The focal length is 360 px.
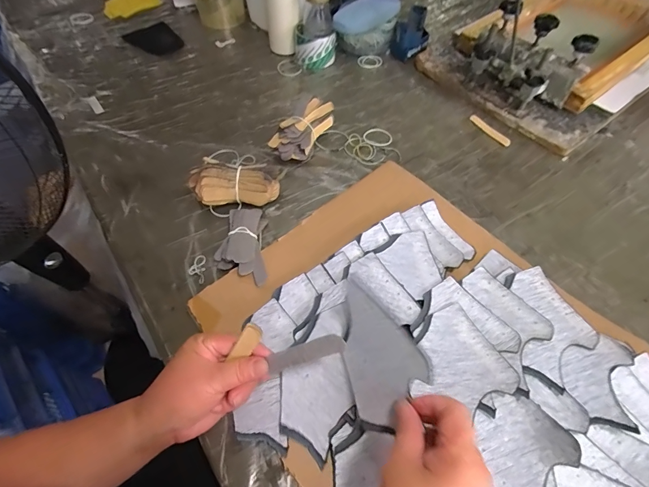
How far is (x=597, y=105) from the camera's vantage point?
62.3 centimetres

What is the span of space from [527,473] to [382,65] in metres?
0.71

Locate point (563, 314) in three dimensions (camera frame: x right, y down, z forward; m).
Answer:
(0.270, 0.079, 0.406)

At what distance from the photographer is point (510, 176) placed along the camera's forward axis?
0.56 meters

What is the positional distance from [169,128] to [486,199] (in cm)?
53.3

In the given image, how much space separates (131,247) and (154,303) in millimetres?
98

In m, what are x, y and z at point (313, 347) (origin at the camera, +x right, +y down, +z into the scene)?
(-0.009, 0.091, 0.315)

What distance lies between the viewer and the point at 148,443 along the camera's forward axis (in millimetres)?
312

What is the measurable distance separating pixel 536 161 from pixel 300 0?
51.9 centimetres

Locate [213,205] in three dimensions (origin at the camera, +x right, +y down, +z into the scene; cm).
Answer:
(-16.0, -5.4, 51.9)

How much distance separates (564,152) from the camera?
582 mm

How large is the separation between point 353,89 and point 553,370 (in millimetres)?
569

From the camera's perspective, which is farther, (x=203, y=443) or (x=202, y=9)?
(x=202, y=9)

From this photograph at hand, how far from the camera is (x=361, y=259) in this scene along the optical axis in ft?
1.47

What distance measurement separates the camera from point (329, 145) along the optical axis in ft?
1.99

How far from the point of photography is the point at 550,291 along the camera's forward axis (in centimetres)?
42.3

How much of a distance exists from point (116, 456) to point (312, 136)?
0.46 meters

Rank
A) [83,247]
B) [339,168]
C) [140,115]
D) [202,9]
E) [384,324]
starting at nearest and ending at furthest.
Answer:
[384,324] < [339,168] < [140,115] < [83,247] < [202,9]

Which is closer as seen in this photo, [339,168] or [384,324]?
[384,324]

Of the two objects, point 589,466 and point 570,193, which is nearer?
point 589,466

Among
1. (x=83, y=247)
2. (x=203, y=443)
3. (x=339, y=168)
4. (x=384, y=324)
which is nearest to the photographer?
(x=384, y=324)

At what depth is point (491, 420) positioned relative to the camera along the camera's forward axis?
0.34 metres

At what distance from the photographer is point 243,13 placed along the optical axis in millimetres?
815
